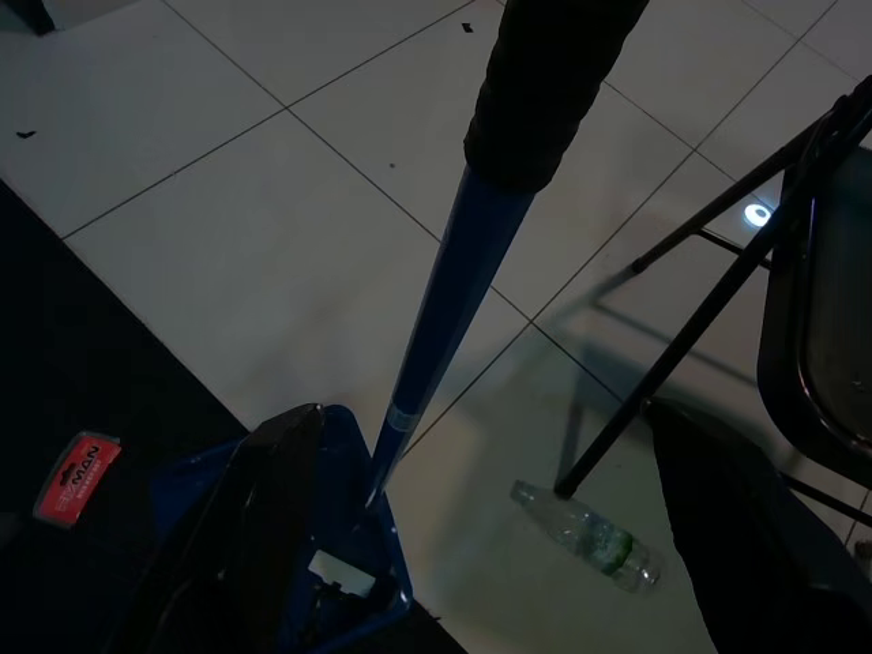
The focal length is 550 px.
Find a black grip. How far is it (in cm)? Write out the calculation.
Pixel: (555, 53)
Edges: (493, 51), (591, 104)
Size in pixels = √((591 − 493)² + (104 − 51)²) = 111 px
True size ≈ 1.2 cm
Distance = focal length × true size ÷ size in pixels = 550 × 1.2 ÷ 111 = 5.9 cm
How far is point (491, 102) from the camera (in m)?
0.06
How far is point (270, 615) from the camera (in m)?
0.08
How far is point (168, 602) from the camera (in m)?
0.06
